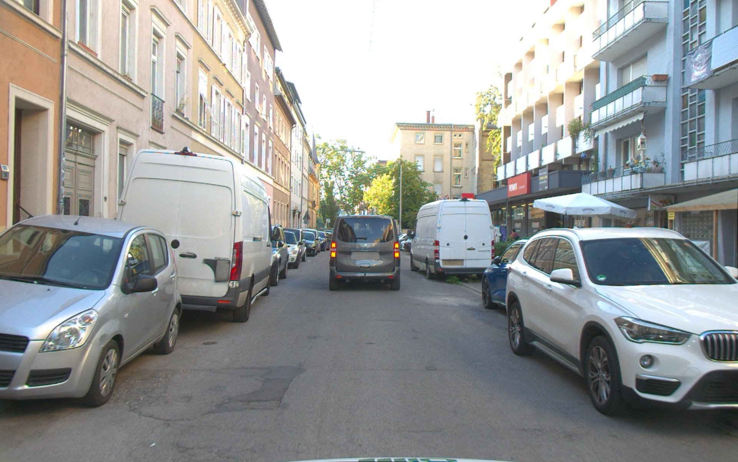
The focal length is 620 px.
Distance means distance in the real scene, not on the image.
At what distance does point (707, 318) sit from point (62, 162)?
12.6 m

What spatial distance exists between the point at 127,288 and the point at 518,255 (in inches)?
194

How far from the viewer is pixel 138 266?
6.60 meters

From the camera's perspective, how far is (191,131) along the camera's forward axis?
22660mm

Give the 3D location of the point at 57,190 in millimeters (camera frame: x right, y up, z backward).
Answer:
(-6391, 702, -12473)

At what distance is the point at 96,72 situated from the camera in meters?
14.3

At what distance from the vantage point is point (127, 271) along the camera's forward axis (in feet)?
21.2

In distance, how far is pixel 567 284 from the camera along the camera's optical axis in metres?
6.63

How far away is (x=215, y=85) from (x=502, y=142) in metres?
46.5

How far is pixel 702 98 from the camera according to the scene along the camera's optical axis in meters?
19.8

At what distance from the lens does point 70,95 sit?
1297 cm

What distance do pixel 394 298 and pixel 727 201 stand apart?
7.33 meters

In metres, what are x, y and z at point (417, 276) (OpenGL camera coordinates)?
(1.47, -1.62, -21.41)

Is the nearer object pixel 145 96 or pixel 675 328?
pixel 675 328

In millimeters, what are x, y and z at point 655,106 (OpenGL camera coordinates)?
(9654, 3944, -21356)

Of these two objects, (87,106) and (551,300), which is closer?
(551,300)

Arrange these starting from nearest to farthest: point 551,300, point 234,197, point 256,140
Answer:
point 551,300
point 234,197
point 256,140

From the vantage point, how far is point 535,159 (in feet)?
175

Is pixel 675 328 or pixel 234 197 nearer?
pixel 675 328

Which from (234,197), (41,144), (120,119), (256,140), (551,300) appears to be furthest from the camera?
(256,140)

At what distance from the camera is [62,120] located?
40.9ft

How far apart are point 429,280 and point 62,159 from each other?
438 inches

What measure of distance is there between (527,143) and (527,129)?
53.0 inches
